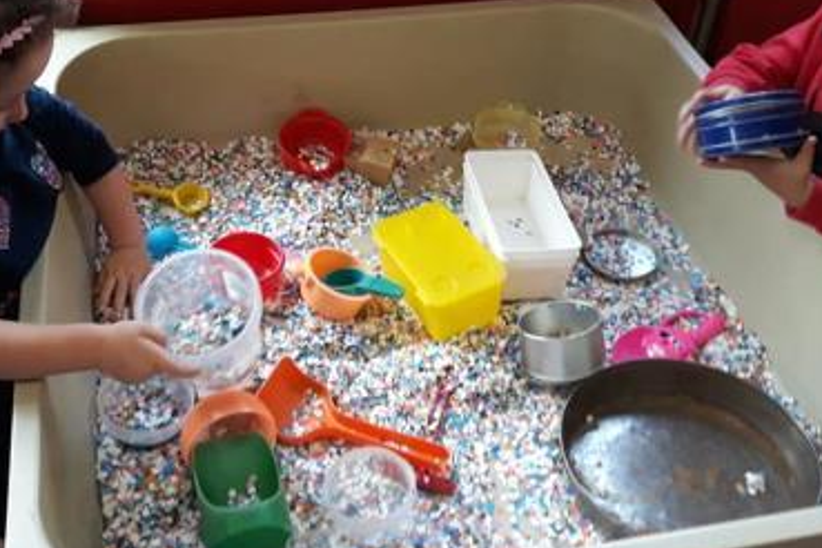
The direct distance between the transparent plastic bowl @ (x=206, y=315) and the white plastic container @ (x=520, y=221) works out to 0.41m.
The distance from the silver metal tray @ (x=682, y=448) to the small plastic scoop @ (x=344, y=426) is 0.34m.
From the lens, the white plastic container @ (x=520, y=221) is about 1.69m away.
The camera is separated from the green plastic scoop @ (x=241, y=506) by 1.31m.
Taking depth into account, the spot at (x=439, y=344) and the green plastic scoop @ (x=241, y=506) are 0.32m apart.
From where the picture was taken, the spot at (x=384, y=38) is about 1.79m away.
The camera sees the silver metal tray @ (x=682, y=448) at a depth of 1.44m.
